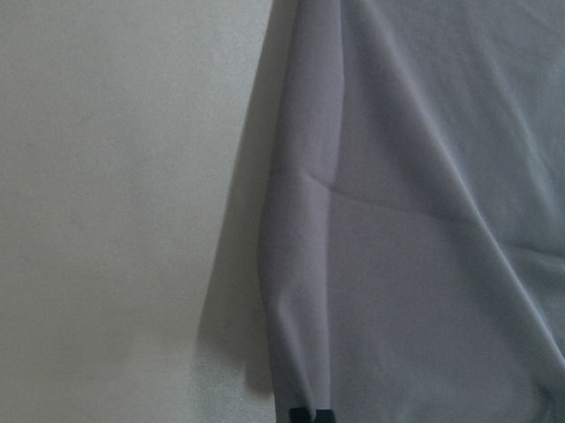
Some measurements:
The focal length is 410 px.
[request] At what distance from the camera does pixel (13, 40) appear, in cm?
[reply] Roughly 15.1 cm.
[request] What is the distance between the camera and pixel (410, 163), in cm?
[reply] Roughly 22.2 cm.
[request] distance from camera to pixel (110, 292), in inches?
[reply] Roughly 6.3 in.
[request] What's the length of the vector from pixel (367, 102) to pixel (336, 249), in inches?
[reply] Roughly 3.1 in.
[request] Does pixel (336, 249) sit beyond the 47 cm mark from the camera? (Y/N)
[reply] N.
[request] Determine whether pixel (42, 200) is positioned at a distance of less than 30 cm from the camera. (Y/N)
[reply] Y.
